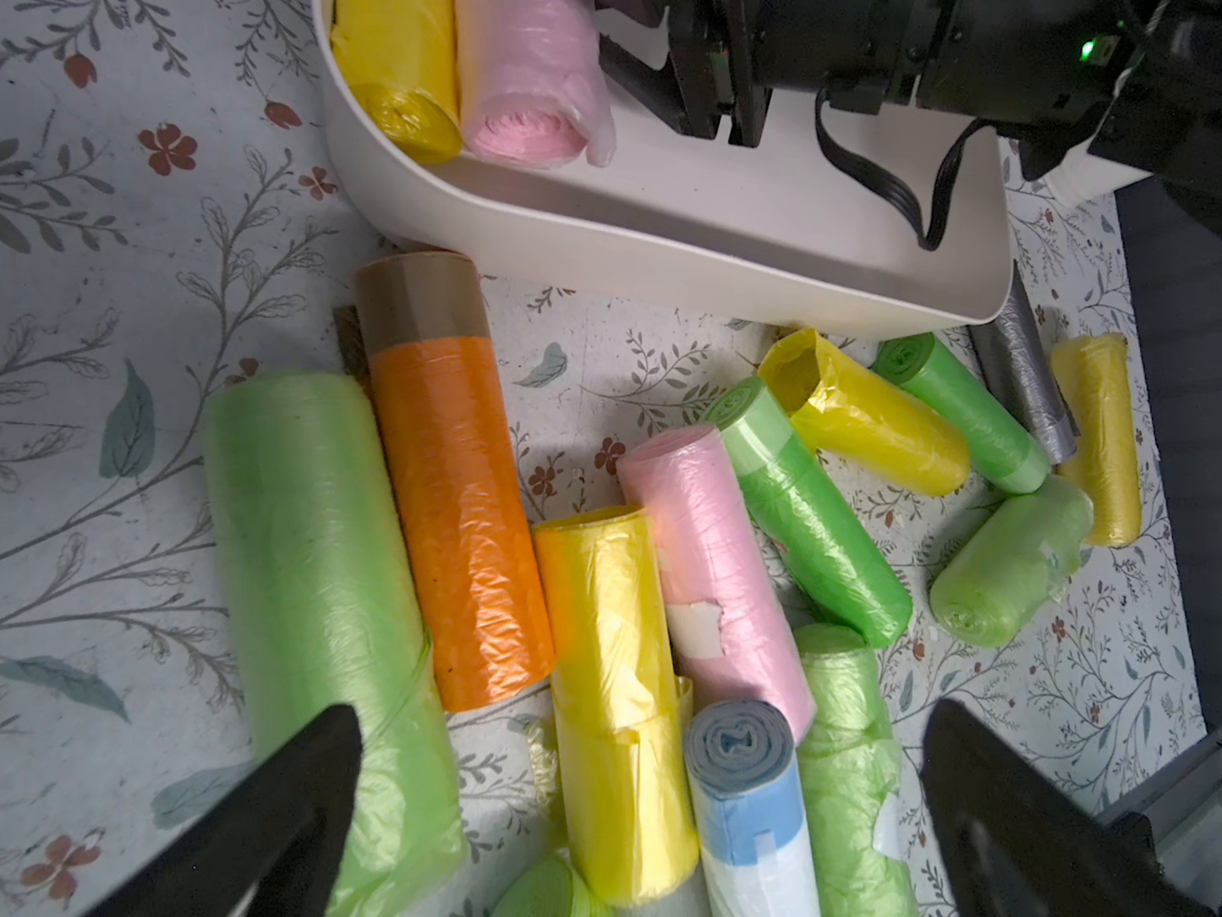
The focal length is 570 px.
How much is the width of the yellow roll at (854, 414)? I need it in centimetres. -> Around 4.4 cm, I'd say.
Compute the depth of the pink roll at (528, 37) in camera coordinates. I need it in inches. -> 8.0 in from the camera.
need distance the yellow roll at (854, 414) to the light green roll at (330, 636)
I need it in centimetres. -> The distance is about 24.5 cm.
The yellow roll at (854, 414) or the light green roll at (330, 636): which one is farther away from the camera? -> The yellow roll.
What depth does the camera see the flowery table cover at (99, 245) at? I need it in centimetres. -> It's 18.4 cm away.
